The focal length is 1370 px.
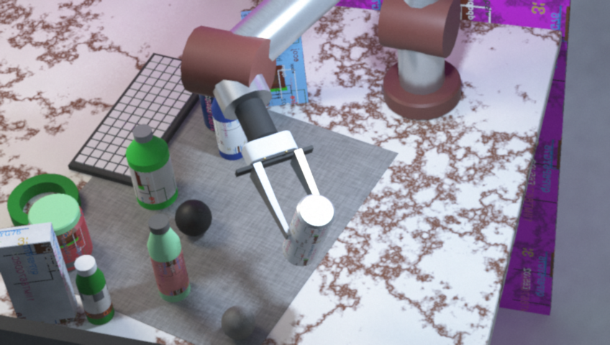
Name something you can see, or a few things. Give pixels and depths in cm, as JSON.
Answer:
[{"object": "bottle", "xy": [151, 169], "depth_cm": 214.7}, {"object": "ball", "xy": [238, 322], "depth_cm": 197.8}]

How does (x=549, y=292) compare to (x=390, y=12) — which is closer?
(x=390, y=12)

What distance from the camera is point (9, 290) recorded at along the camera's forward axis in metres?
2.001

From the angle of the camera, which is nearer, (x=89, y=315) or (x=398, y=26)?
(x=89, y=315)

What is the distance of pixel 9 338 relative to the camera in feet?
5.314

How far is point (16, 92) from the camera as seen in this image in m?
2.447

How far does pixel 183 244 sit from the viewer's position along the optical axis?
2.155 m

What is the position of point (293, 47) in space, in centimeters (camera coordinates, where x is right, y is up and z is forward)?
(-2.0, 20.6, 227.0)

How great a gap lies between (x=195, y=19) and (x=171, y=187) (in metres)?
0.467

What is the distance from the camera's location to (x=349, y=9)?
252.8 cm

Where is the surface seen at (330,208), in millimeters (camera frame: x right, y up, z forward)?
(35, -49, 1864)

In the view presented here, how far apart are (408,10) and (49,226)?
66.9 centimetres

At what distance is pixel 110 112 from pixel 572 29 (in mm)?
1693

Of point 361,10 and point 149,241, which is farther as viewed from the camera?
point 361,10

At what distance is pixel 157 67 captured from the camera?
243.2cm

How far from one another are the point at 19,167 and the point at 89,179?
0.129m

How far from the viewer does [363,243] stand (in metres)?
2.125

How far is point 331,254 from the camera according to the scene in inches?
83.26
